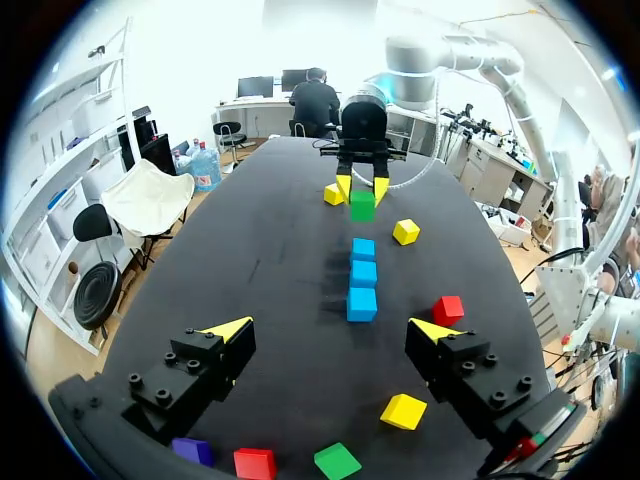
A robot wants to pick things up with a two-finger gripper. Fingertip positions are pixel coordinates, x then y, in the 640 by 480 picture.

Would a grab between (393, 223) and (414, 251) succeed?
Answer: Yes

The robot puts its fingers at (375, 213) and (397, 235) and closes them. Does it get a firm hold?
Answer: No

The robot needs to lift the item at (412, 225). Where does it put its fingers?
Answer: [[393, 226], [415, 245]]

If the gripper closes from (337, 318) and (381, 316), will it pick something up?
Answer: Yes

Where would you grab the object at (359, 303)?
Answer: [[338, 307], [379, 309]]

